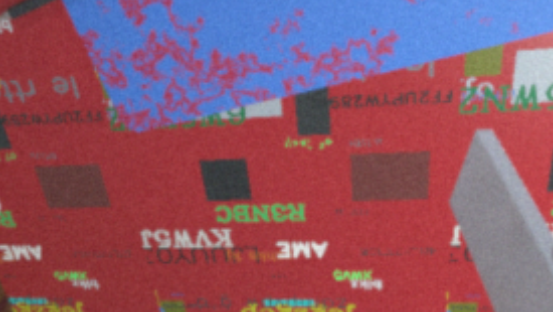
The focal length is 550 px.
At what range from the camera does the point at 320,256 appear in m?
0.509

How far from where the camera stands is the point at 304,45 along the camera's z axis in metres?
0.395

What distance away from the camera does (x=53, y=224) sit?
20.05 inches

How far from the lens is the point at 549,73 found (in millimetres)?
398

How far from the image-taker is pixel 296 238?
499 mm
